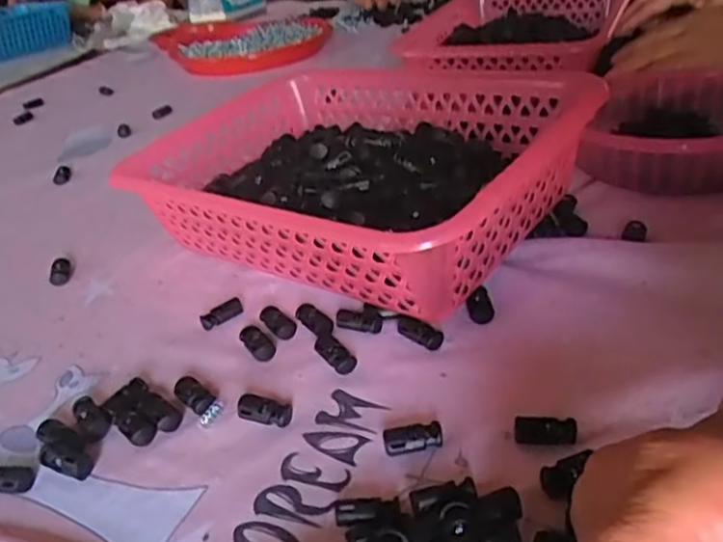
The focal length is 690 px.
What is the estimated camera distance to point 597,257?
0.422 metres

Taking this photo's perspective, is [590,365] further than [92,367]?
No

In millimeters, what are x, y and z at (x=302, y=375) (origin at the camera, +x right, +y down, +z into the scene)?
(-33, 57, 381)

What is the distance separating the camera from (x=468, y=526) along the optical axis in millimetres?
264

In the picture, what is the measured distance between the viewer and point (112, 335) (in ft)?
1.445

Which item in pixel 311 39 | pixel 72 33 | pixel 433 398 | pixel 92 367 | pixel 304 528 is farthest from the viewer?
pixel 72 33

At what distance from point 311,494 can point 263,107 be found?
1.187 ft

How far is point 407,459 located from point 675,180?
302mm

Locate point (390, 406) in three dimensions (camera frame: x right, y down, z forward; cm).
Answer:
(1.5, 6.9, 35.3)

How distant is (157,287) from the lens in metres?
0.485

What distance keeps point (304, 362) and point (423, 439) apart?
95 millimetres

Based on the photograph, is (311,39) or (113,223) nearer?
(113,223)

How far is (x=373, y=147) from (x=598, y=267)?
0.164m

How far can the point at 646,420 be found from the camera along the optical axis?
0.322 meters

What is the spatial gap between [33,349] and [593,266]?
35.1cm

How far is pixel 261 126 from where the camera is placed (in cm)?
58.2

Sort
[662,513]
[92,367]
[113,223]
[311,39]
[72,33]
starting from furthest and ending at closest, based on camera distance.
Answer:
[72,33]
[311,39]
[113,223]
[92,367]
[662,513]

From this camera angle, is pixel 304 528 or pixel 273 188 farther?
pixel 273 188

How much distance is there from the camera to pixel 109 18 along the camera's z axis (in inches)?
53.04

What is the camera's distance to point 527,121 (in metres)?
0.478

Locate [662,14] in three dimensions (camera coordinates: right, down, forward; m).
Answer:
(0.326, -0.277, 0.750)

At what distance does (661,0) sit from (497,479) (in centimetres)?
62.1

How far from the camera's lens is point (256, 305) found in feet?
1.463
